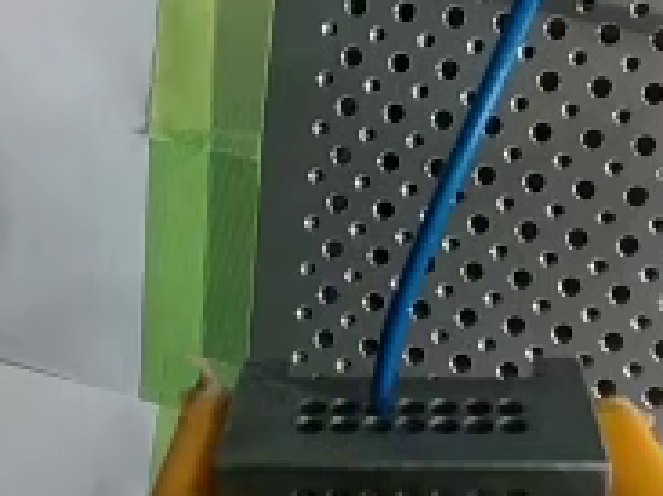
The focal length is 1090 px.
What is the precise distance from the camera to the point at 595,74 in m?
0.416

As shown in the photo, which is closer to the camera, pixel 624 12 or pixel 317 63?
pixel 624 12

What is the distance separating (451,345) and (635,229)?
0.090m

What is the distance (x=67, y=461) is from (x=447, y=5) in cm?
27.5

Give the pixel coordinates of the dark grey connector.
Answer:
[414,447]

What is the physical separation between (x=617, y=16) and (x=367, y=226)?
13.0cm

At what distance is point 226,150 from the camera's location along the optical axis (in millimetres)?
464

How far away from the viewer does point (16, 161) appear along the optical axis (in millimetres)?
493

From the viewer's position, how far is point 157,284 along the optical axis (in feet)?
1.591

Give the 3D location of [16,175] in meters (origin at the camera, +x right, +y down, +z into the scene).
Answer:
(-0.139, -0.032, 0.495)

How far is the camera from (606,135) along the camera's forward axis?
1.377 feet

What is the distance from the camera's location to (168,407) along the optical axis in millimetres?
495

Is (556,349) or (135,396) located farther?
(135,396)

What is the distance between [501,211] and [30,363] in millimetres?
231

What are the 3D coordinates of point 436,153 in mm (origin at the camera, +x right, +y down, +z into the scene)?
(43, -38, 439)

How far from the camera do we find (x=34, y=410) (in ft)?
1.702

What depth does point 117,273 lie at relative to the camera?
49.0cm

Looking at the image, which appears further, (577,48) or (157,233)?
(157,233)
